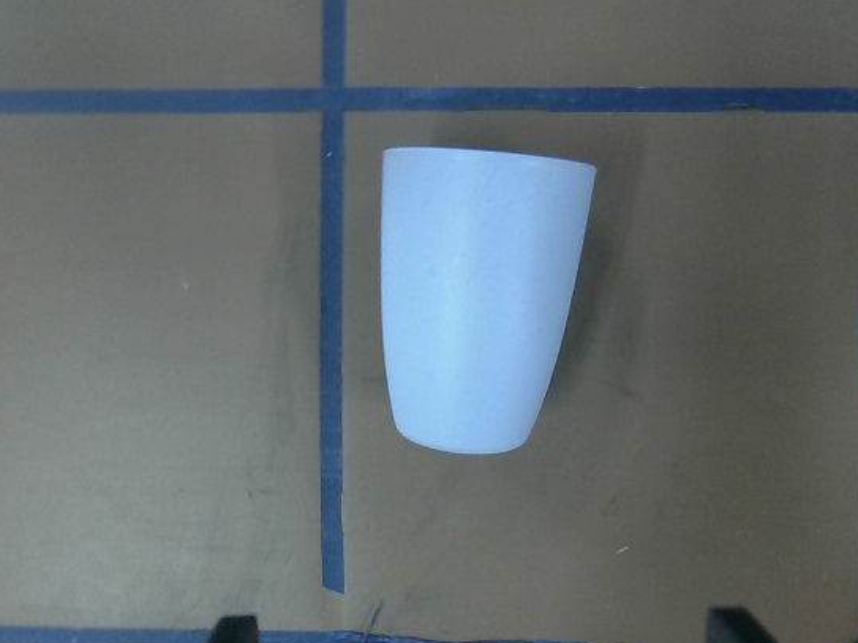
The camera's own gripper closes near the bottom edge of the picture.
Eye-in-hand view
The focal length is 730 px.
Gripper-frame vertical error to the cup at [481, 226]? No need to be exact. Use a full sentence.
The TCP, moving up or down in the gripper frame to center on the cup at [481, 226], needs to go 4 in up.

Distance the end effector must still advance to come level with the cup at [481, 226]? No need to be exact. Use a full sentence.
Projected onto the approach axis, the distance from the fingertips to the cup at [481, 226] comes to 4 in.

